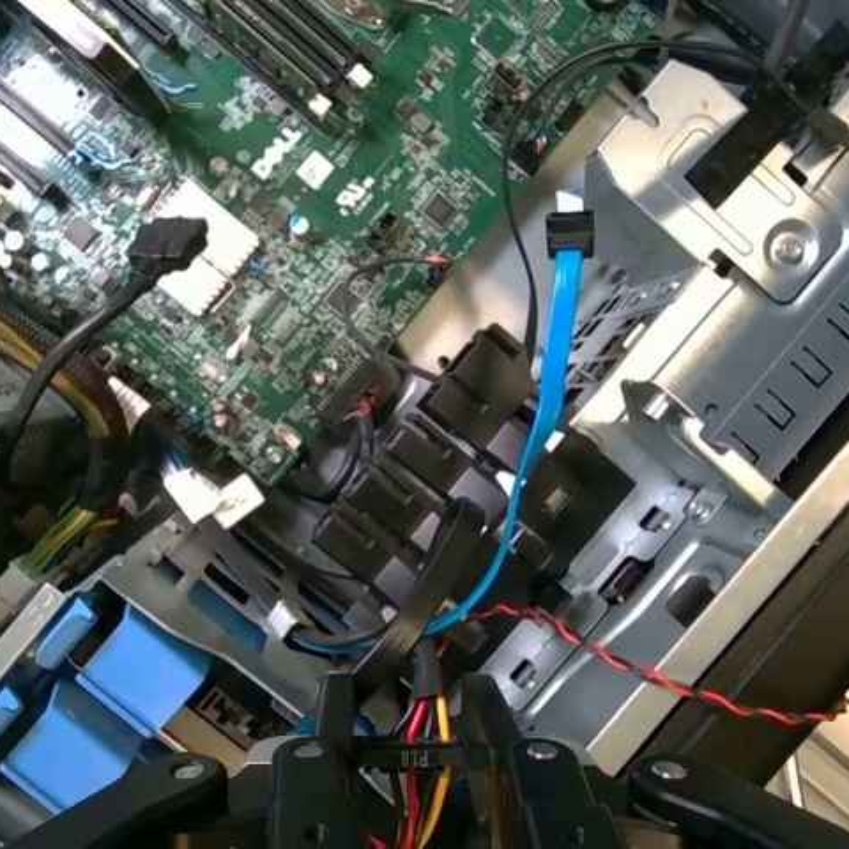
(1) For a vector drawn from the disk to the grey drive cage in image coordinates, does its horizontal component point right or left?
Solution: Right.
(2) If the photo is cropped starting at the lower edge, would the disk be removed before the grey drive cage?
Solution: Yes.
(3) As a shutter curtain closes across the frame starting from the left, which is hidden last, the disk or the grey drive cage?
Solution: The grey drive cage.
